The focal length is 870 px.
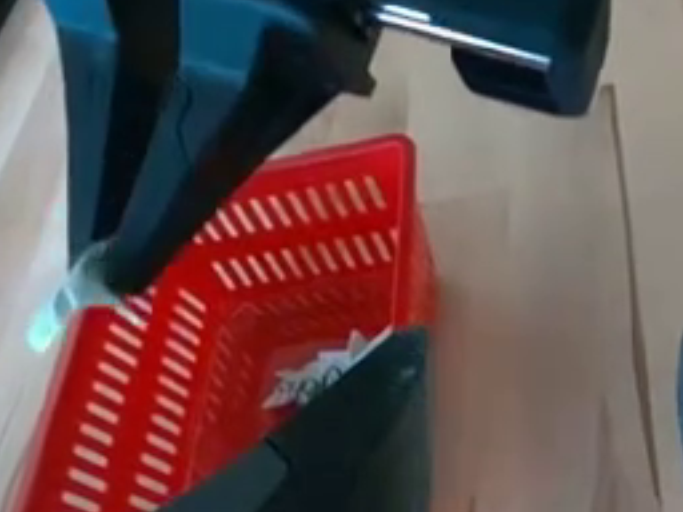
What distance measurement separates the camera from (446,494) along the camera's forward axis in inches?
10.41

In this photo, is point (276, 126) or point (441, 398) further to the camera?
point (441, 398)

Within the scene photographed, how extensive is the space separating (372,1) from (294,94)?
0.116 ft

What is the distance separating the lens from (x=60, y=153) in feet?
1.478

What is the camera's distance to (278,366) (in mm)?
315

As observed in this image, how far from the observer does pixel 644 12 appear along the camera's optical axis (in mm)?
341

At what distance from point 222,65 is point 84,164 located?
0.138 feet

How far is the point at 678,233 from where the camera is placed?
0.278m

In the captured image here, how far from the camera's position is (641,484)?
0.786 ft

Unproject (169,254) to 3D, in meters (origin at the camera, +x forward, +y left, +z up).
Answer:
(0.210, 0.039, 0.001)

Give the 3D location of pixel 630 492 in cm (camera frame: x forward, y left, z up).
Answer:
(24.0, -8.3, -6.8)

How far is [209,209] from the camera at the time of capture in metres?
0.210

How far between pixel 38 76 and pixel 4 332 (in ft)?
0.566

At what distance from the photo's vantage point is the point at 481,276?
30.3cm

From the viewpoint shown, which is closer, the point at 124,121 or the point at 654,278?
the point at 124,121

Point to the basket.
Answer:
(334,369)

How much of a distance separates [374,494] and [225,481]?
1.2 centimetres

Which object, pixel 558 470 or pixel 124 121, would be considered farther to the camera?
pixel 558 470
